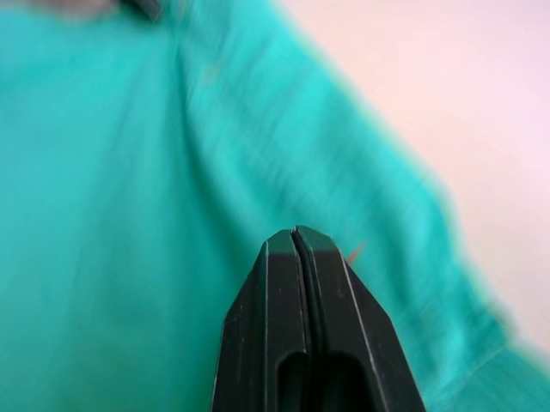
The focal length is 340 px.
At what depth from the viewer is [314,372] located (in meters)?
0.058

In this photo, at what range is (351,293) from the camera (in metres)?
0.065

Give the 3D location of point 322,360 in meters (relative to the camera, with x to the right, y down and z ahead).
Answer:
(0.008, 0.027, 0.057)

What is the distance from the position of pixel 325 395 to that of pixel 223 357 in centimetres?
1.9

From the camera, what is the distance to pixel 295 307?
0.062m

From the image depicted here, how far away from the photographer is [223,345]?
0.187 feet

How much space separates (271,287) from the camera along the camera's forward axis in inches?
2.56

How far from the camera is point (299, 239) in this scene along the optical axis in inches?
3.17

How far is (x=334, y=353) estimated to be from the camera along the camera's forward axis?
5.6 cm

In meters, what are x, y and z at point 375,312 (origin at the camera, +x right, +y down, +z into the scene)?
(0.019, 0.021, 0.063)

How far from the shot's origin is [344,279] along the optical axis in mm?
68

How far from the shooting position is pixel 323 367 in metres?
0.057

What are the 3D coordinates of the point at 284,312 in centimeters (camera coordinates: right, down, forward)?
(0.2, 2.0, 6.1)
